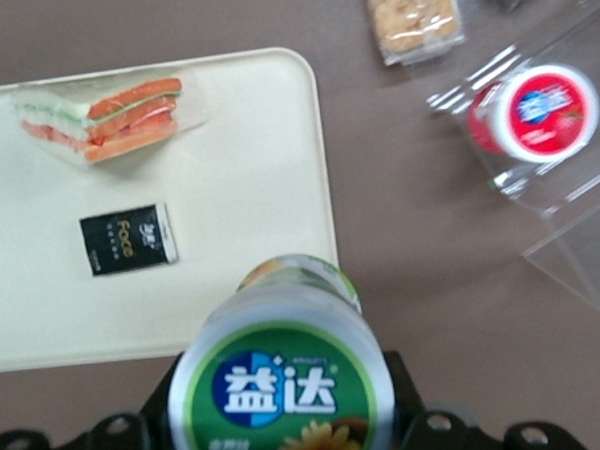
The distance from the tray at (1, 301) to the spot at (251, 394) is 481 mm.
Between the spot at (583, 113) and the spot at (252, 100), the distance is 276 mm.
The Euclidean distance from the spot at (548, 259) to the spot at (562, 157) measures 207 mm.
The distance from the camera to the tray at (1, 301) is 514 mm.
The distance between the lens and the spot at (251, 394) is 123 mm.
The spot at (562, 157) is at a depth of 277 mm.
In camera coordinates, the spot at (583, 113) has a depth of 272 mm.
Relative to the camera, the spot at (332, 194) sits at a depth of 465 mm.
